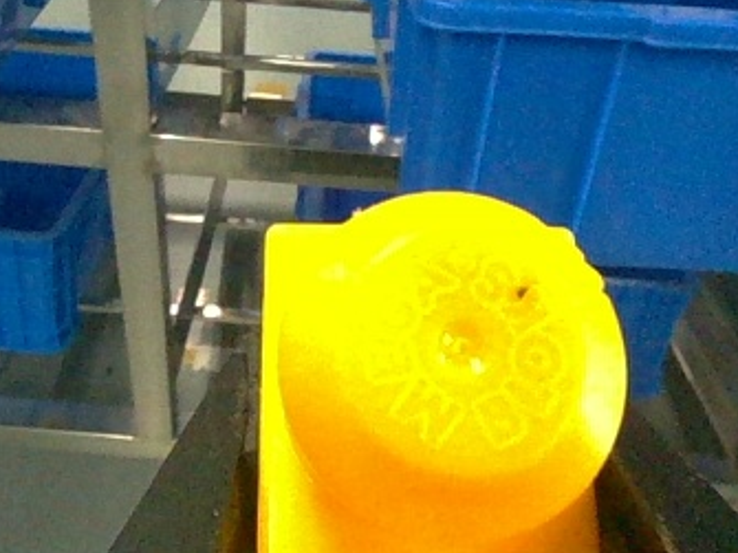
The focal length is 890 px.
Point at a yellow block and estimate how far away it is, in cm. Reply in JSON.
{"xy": [443, 366], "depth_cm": 6.8}
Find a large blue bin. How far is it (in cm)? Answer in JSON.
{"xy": [659, 53], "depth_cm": 48.5}
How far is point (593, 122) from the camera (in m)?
0.510
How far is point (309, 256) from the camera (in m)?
0.077
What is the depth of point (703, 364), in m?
1.146
